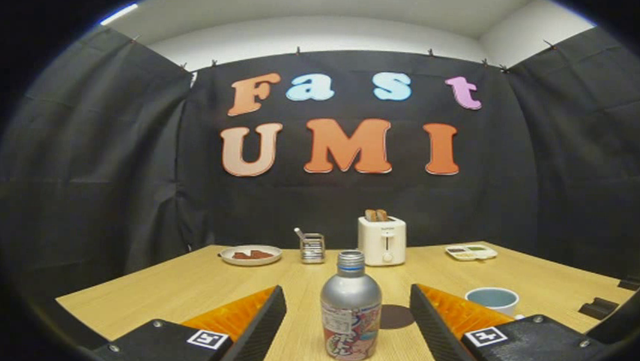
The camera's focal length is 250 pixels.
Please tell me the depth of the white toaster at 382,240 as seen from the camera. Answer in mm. About 607 millimeters
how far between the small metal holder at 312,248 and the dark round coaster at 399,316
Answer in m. About 0.392 meters
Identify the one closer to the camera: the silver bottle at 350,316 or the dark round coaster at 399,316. The silver bottle
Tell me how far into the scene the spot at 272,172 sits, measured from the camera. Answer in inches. About 36.9 inches
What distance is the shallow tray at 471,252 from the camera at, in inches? About 24.5 inches
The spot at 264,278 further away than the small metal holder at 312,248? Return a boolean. False
